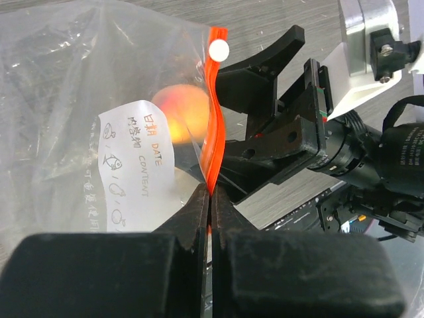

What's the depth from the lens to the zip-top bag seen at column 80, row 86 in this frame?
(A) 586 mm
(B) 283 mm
(B)
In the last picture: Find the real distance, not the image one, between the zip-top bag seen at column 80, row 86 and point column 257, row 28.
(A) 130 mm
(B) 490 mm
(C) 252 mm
(C)
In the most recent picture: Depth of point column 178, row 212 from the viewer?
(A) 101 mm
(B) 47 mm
(A)
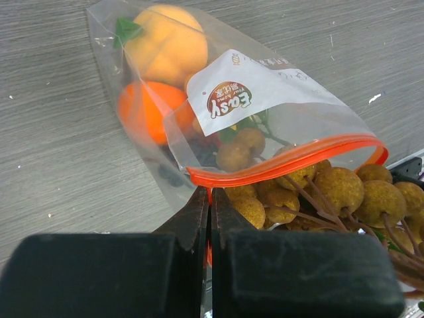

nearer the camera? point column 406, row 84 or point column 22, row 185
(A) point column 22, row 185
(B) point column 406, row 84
(A)
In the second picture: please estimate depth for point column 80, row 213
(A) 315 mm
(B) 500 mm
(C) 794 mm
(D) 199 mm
(A)
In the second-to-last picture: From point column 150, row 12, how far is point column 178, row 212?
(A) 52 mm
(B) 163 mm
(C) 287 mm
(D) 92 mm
(C)
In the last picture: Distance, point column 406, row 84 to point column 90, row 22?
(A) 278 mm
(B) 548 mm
(B)
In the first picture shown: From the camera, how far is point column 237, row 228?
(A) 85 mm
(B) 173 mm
(A)
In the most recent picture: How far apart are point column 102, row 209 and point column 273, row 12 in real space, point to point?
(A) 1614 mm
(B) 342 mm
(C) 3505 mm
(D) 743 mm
(B)
